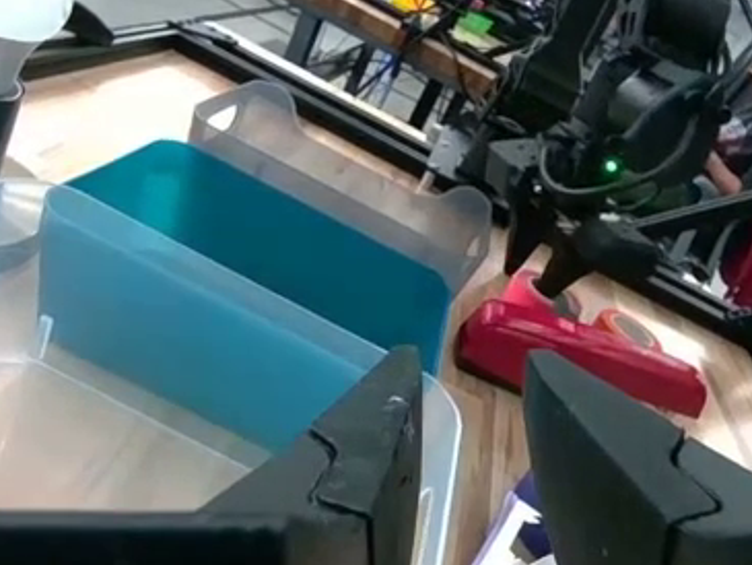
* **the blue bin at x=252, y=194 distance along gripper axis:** 0.285 m
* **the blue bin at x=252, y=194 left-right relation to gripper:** left
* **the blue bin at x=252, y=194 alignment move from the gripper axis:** 0.106 m to the left / 0.034 m down
